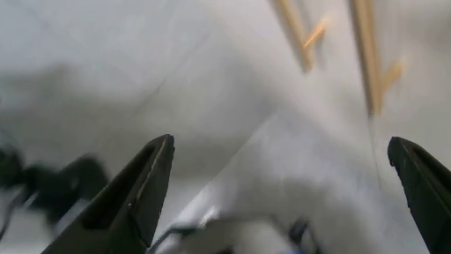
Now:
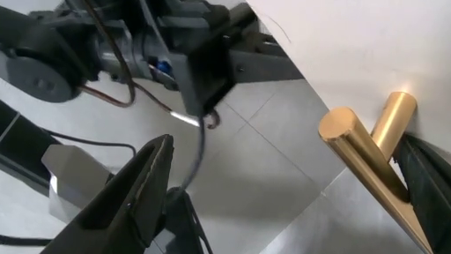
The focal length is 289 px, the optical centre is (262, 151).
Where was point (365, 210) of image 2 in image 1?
[282, 158]
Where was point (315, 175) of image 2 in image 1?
[237, 129]
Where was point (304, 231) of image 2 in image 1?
[230, 181]
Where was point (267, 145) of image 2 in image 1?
[187, 104]
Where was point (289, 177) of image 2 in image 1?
[212, 133]
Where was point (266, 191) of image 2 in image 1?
[190, 148]
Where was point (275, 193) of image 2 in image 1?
[199, 149]
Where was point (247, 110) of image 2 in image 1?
[162, 71]
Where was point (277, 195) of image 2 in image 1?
[201, 150]
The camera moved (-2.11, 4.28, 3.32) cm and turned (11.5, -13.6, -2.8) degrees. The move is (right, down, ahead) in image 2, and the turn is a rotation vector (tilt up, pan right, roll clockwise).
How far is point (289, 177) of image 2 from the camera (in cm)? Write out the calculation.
In image 1: (212, 133)
Lens distortion: small
With the camera's turn undone = (212, 133) rotated by (-11.5, 13.6, 2.8) degrees = (281, 191)
Parallax in y = 191 - 177 = 14 px
Pixels from centre = 191 - 151 = 40 px
Depth = (focal length × move down - pixels from centre × move ahead) / parallax = (289 × 4.28 - 40 × 3.32) / 14 = (1236.92 - 132.8) / 14 = 1104.12 / 14 = 78.9 cm
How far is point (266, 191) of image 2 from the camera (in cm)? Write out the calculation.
In image 1: (190, 148)
Lens distortion: small
With the camera's turn undone = (190, 148) rotated by (-11.5, 13.6, 2.8) degrees = (258, 204)
Parallax in y = 204 - 191 = 13 px
Pixels from centre = 204 - 151 = 53 px
Depth = (focal length × move down - pixels from centre × move ahead) / parallax = (289 × 4.28 - 53 × 3.32) / 13 = (1236.92 - 175.96) / 13 = 1060.96 / 13 = 81.6 cm
